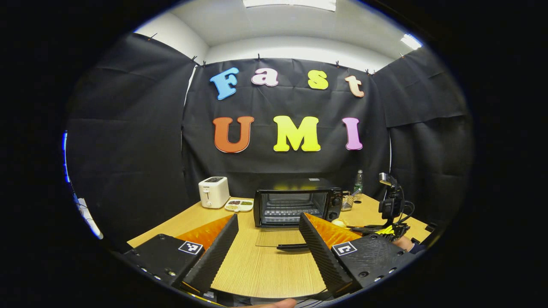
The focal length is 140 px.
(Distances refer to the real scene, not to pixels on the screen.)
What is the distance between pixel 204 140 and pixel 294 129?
0.667 m

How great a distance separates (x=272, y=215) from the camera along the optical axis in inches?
20.21

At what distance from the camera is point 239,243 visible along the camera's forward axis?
0.367 m

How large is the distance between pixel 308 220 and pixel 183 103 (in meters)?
1.140

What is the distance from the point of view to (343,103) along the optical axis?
3.099ft

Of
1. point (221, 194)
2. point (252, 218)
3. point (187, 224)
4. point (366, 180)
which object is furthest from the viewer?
point (366, 180)

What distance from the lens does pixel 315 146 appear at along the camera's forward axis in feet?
3.160

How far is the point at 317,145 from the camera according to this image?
96.4 centimetres

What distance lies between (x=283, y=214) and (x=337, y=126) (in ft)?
2.715

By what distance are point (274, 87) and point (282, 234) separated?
1104 mm

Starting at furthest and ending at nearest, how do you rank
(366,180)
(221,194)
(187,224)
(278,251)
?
(366,180) → (221,194) → (187,224) → (278,251)

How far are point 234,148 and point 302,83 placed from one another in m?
0.822

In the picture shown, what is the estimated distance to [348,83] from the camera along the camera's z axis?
3.091ft

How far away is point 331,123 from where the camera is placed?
96.1cm

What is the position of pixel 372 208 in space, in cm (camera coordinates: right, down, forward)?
(54.4, 31.6, 54.3)

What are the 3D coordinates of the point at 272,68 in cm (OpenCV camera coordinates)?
(0.2, -88.5, 96.7)

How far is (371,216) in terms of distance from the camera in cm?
46.2

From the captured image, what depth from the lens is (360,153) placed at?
912mm

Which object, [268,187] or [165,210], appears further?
[165,210]

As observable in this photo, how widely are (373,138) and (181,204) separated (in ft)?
5.318

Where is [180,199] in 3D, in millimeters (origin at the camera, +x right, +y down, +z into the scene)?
(-678, 364, 803)

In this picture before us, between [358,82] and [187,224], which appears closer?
[187,224]

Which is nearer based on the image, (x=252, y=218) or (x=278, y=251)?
(x=278, y=251)
